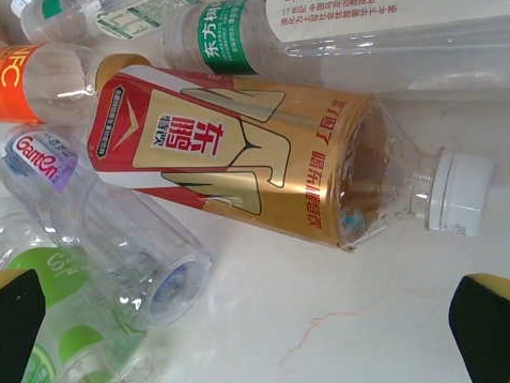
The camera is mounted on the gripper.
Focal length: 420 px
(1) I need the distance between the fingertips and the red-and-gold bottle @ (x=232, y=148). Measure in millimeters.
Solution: Approx. 84 millimetres
